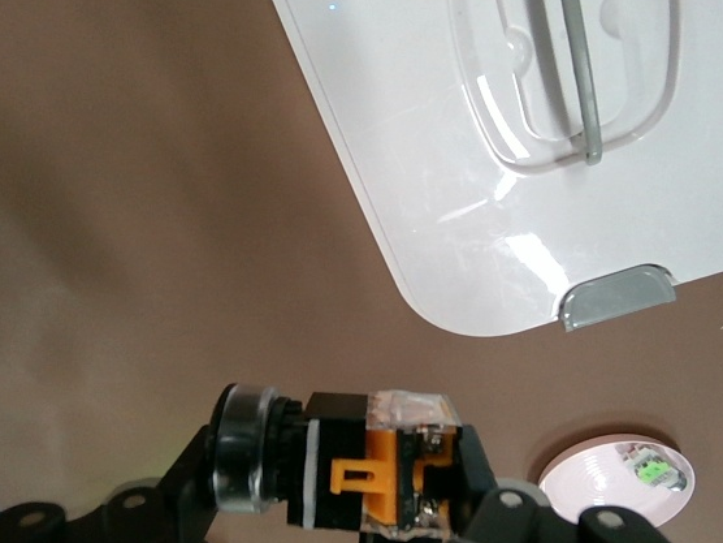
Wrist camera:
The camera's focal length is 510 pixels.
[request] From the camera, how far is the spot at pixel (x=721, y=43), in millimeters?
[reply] 228
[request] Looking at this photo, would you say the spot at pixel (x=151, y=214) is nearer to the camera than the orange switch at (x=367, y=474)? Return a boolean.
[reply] False
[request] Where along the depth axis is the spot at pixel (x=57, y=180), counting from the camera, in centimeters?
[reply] 43.7
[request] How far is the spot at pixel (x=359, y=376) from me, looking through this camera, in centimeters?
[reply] 53.7
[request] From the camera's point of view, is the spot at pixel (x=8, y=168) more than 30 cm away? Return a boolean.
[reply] True
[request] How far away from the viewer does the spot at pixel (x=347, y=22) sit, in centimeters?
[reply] 22.9
